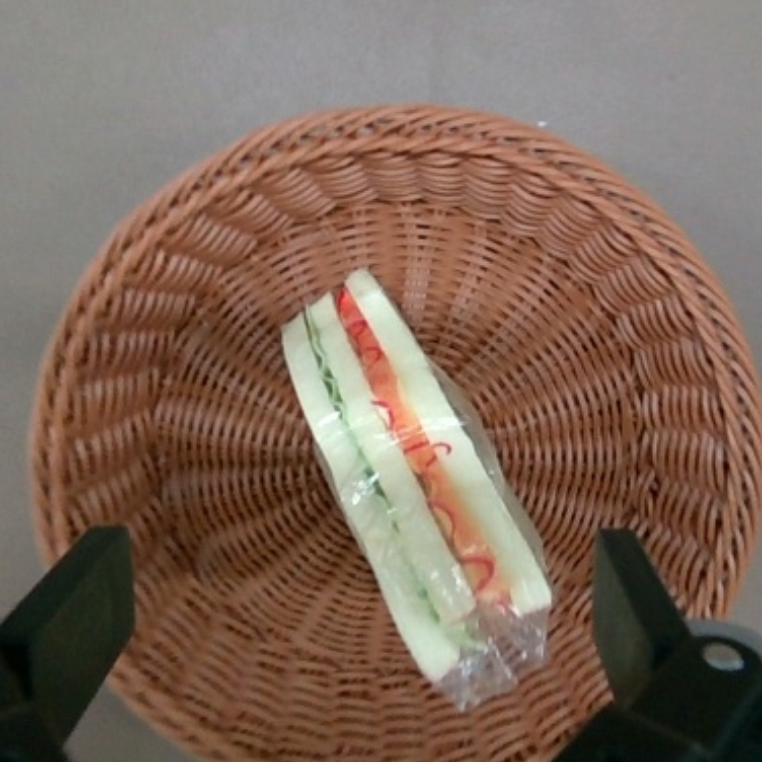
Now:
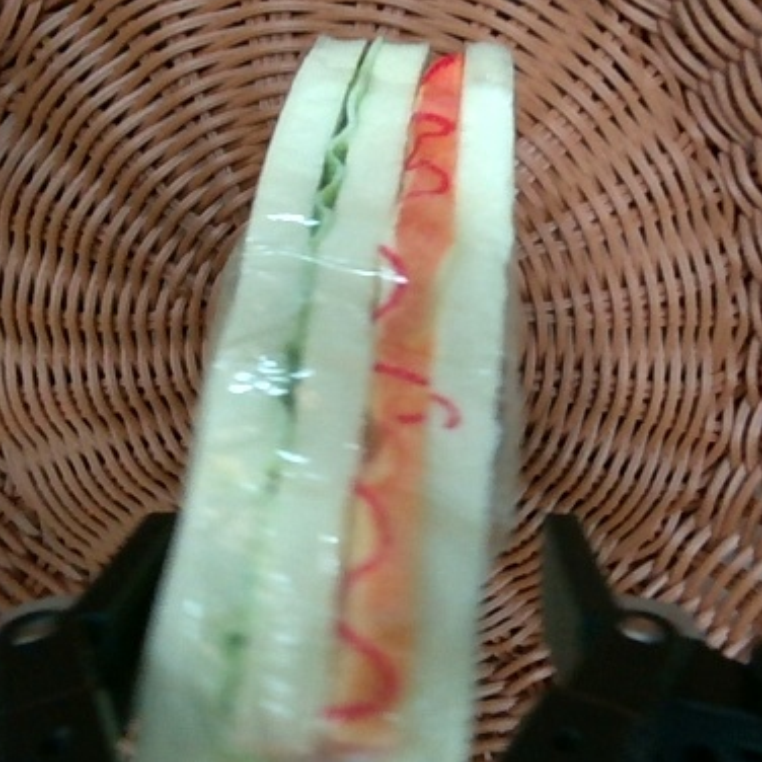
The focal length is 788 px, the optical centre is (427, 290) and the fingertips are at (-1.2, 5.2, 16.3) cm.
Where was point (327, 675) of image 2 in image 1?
[463, 578]
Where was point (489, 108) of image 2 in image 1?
[374, 304]
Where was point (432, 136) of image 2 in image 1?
[360, 333]
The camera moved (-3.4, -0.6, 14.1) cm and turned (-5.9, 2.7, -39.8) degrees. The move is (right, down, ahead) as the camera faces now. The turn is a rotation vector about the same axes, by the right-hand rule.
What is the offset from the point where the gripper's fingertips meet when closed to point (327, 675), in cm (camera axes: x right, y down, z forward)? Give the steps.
In image 1: (463, 578)
Lens distortion: small
With the camera's turn undone = (463, 578) rotated by (5.9, -2.7, 39.8) degrees = (267, 442)
Disparity in y = 442 − 675 = -233 px
Pixels from centre = 442 − 290 = 152 px
Depth = (focal length × move down − pixels from centre × move ahead) ÷ disparity = (788 × (-0.6) − 152 × 14.1) ÷ (-233) = (-472.8 − 2143.2) ÷ (-233) = -2616 ÷ (-233) = 11.2 cm
Right of the camera = (x − centre x) × depth ÷ focal length = (327 − 427) × 11.2 ÷ 788 = -1.4 cm
Down from the camera = (y − centre y) × depth ÷ focal length = (675 − 290) × 11.2 ÷ 788 = 5.5 cm
From the fingertips = (right, down, depth) − fingertips = (-1.4, 5.5, 11.2) − (-1.2, 5.2, 16.3) = (-0.2, 0.3, -5.1) cm
Is that point where the fingertips would close? no
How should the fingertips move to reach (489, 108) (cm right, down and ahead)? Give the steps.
In image 1: (374, 304)
Lens distortion: small
With the camera's turn undone = (374, 304) rotated by (5.9, -2.7, 39.8) degrees = (370, 179)
Disparity in x = 370 − 489 = -119 px
Pixels from centre = 370 − 427 = -57 px
Depth = (focal length × move right − pixels from centre × move ahead) ÷ disparity = (788 × (-3.4) − (-57) × 14.1) ÷ (-119) = (-2679.2 − (-803.7)) ÷ (-119) = -1875.5 ÷ (-119) = 15.8 cm
Right of the camera = (x − centre x) × depth ÷ focal length = (489 − 427) × 15.8 ÷ 788 = 1.2 cm
Down from the camera = (y − centre y) × depth ÷ focal length = (108 − 290) × 15.8 ÷ 788 = -3.6 cm
From the fingertips = (right, down, depth) − fingertips = (1.2, -3.6, 15.8) − (-1.2, 5.2, 16.3) = (2.4, -8.8, -0.5) cm
Is that point where the fingertips would close? no
